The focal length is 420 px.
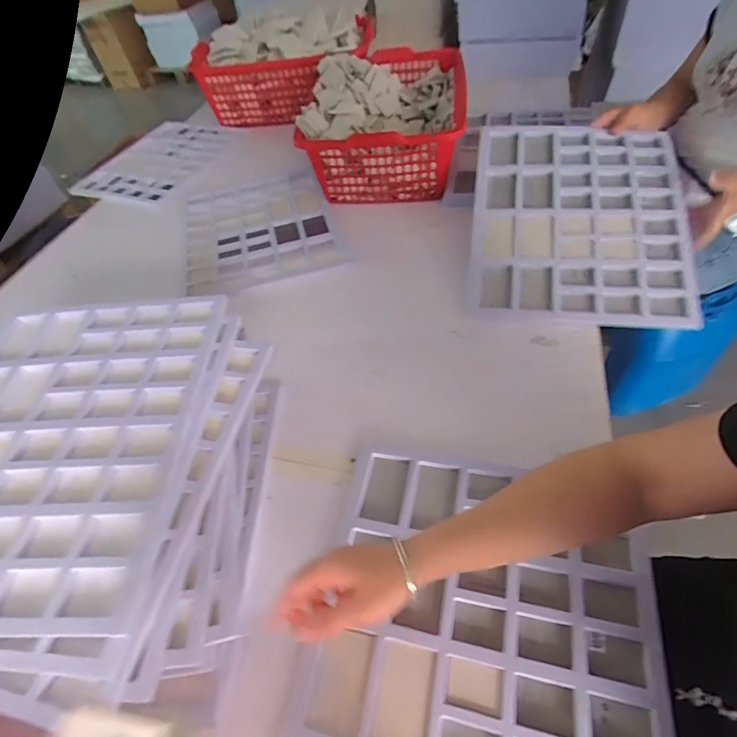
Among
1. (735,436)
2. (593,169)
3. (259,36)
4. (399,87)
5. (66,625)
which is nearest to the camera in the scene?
(735,436)

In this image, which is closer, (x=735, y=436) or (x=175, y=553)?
(x=735, y=436)

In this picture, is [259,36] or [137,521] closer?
[137,521]

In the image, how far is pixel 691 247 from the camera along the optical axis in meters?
0.677

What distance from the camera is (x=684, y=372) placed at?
1128 mm

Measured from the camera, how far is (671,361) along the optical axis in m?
1.062

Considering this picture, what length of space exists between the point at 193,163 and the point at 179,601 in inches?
44.00

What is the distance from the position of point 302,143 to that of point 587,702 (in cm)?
94.0

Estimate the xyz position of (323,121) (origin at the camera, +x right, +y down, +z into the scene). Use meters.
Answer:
(-0.093, -0.511, 0.866)

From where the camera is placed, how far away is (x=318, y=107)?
887 millimetres

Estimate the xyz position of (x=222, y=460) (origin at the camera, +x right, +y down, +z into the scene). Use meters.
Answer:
(-0.179, 0.113, 0.514)

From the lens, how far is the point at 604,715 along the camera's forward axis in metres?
0.390

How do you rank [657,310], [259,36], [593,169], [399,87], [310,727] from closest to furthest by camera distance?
[310,727] → [657,310] → [593,169] → [399,87] → [259,36]

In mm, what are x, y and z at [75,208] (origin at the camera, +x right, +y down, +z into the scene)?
(-1618, -883, 2311)

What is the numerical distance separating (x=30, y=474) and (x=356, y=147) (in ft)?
2.485

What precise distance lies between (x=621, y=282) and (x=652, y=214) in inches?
5.36

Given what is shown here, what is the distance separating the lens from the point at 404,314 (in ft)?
2.338

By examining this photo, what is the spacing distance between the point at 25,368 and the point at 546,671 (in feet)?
2.339

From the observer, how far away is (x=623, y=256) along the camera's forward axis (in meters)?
0.684

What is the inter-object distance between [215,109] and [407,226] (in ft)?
2.478

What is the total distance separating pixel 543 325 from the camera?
0.678 metres

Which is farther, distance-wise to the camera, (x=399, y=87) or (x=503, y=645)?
(x=399, y=87)

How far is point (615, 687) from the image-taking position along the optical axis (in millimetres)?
397
